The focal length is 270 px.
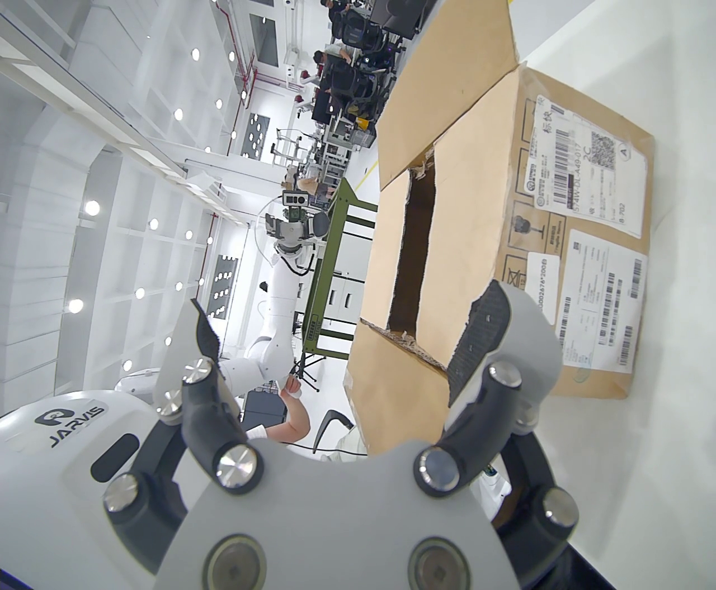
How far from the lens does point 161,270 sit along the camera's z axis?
235.62 inches

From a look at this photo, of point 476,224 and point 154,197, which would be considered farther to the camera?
point 154,197

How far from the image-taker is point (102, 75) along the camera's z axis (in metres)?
3.740

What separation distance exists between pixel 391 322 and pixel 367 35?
4.280m

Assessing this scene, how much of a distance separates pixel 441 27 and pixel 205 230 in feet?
26.526

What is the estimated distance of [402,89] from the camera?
35.6cm

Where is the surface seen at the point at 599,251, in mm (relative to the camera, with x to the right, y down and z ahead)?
(198, -25, 196)

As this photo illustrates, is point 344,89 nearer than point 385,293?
No

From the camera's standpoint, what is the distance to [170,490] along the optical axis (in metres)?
0.064

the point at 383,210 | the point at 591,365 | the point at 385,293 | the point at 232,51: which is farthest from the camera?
the point at 232,51

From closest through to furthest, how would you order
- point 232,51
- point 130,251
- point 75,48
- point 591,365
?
point 591,365 → point 75,48 → point 130,251 → point 232,51

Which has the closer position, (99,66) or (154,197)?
(99,66)

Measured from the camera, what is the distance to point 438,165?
28.4cm

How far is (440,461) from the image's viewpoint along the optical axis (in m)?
0.054

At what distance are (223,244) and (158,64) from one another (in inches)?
157.61

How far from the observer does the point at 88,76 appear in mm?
3558

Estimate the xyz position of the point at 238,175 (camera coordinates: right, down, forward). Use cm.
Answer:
(-250.9, -246.8, 610.1)

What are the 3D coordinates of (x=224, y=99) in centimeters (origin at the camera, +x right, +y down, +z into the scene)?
(-297.3, -444.6, 629.3)

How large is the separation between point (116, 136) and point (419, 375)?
6.061 m

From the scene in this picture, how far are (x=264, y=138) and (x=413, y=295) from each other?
24.396ft

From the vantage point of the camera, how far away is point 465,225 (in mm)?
226

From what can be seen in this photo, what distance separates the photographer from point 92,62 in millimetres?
3549

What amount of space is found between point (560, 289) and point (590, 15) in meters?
0.371
